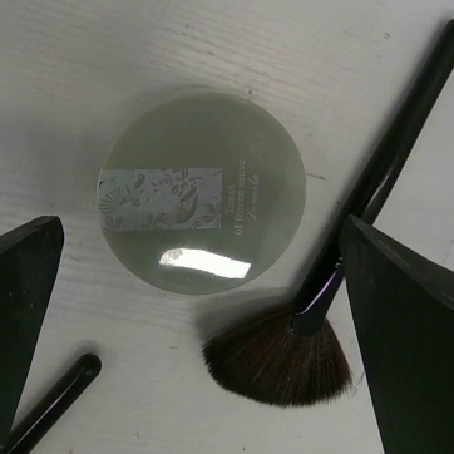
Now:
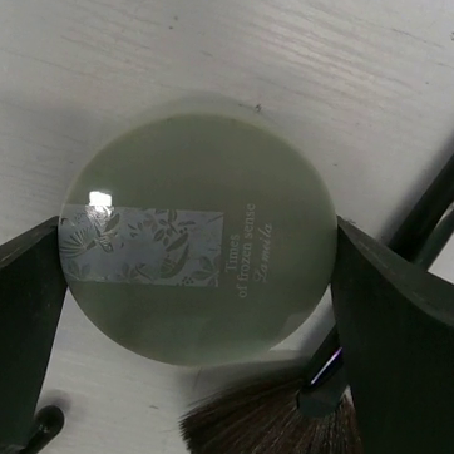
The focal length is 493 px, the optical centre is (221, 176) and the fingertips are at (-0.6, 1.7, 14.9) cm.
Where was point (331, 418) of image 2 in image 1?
[317, 337]
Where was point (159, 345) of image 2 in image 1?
[178, 280]
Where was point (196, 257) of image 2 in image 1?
[203, 205]
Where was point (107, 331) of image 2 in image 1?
[137, 273]
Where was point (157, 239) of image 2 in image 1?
[173, 192]
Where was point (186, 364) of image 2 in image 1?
[201, 294]
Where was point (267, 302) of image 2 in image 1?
[258, 237]
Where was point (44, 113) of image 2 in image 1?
[84, 103]
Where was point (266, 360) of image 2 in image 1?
[264, 296]
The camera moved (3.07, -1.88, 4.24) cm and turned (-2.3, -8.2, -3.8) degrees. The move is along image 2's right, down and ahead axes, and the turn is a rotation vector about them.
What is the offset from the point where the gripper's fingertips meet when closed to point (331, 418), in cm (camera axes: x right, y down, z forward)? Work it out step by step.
Match in image 1: (317, 337)
Lens distortion: small
With the camera's turn undone = (317, 337) rotated by (2.3, 8.2, 3.8) degrees = (380, 329)
Shift in y = 329 − 418 = -89 px
Pixels from centre = 329 − 176 = 153 px
Depth = (focal length × move down − pixels from centre × move ahead) ÷ shift = (493 × (-1.88) − 153 × 4.24) ÷ (-89) = (-926.84 − 648.72) ÷ (-89) = -1575.56 ÷ (-89) = 17.7 cm
Right of the camera = (x − centre x) × depth ÷ focal length = (331 − 221) × 17.7 ÷ 493 = 3.9 cm
Down from the camera = (y − centre y) × depth ÷ focal length = (418 − 176) × 17.7 ÷ 493 = 8.7 cm
Offset = (right, down, depth) − fingertips = (3.9, 8.7, 17.7) − (-0.6, 1.7, 14.9) = (4.5, 7.0, 2.8) cm
If I closed now, would that point be between the fingertips? no
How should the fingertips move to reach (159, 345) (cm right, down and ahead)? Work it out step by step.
Match in image 1: (178, 280)
Lens distortion: small
With the camera's turn undone = (178, 280) rotated by (2.3, 8.2, 3.8) degrees = (243, 258)
Shift in y = 258 − 345 = -87 px
Pixels from centre = 258 − 176 = 82 px
Depth = (focal length × move down − pixels from centre × move ahead) ÷ shift = (493 × (-1.88) − 82 × 4.24) ÷ (-87) = (-926.84 − 347.68) ÷ (-87) = -1274.52 ÷ (-87) = 14.6 cm
Right of the camera = (x − centre x) × depth ÷ focal length = (159 − 221) × 14.6 ÷ 493 = -1.8 cm
Down from the camera = (y − centre y) × depth ÷ focal length = (345 − 176) × 14.6 ÷ 493 = 5.0 cm
Offset = (right, down, depth) − fingertips = (-1.8, 5.0, 14.6) − (-0.6, 1.7, 14.9) = (-1.2, 3.3, -0.3) cm
If I closed now, would that point be between the fingertips? no
